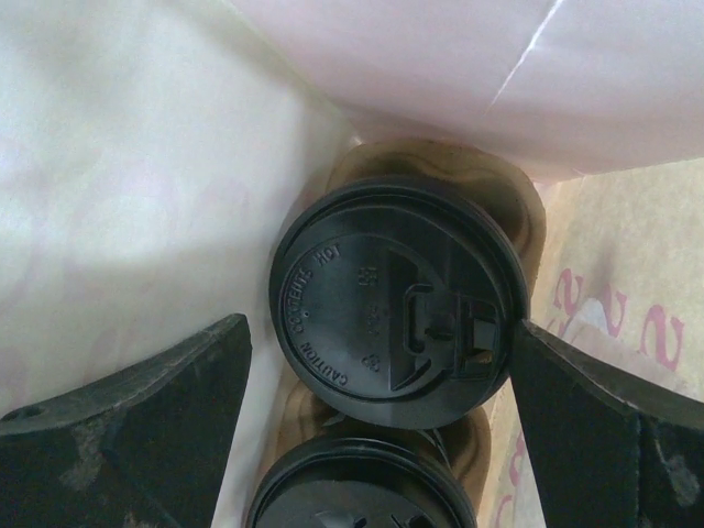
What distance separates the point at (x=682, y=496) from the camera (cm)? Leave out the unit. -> 5.9
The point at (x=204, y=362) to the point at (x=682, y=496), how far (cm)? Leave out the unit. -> 9.6
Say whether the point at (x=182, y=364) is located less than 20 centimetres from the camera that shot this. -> Yes.
